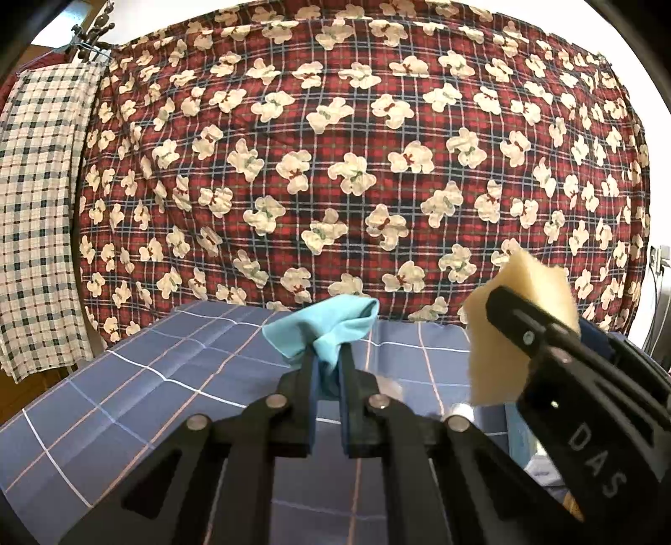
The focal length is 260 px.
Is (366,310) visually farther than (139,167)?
No

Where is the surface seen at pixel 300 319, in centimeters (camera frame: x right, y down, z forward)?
(-1.3, 1.5, 11.6)

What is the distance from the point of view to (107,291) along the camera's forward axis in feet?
1.749

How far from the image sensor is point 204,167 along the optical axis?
0.412 m

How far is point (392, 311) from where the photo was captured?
0.463 metres

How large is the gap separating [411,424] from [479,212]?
428mm

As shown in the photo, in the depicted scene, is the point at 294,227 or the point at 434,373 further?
the point at 294,227

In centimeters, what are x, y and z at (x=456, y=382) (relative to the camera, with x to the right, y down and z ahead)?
(16.6, 12.4, 28.8)

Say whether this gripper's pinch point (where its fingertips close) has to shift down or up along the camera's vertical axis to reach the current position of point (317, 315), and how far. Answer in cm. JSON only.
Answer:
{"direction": "up", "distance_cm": 2.2}

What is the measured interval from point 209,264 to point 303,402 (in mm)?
495

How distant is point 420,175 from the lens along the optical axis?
0.369 metres

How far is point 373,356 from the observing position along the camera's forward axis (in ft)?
1.146

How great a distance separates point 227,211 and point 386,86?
0.370 metres

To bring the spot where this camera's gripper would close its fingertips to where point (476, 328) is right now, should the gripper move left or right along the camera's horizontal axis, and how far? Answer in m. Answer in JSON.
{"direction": "right", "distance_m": 0.077}

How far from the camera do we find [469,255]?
40.6 cm

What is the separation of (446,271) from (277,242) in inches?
11.88

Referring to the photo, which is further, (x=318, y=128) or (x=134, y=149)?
(x=134, y=149)

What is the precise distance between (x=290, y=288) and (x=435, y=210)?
0.295 meters

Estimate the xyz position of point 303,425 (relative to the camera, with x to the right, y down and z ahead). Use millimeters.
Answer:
(-8, 43, 71)

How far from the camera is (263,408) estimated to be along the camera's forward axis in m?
0.075

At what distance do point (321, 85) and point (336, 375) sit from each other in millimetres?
474

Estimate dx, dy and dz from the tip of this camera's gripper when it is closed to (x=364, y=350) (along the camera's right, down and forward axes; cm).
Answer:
(5.2, 5.8, 23.2)

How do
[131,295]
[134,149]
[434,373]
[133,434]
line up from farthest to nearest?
[131,295], [134,149], [434,373], [133,434]

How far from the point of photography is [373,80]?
0.347 meters

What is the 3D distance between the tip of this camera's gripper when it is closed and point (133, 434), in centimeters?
20.9

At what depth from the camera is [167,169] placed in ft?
1.363

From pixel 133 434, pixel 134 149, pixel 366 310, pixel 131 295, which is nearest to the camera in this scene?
pixel 366 310
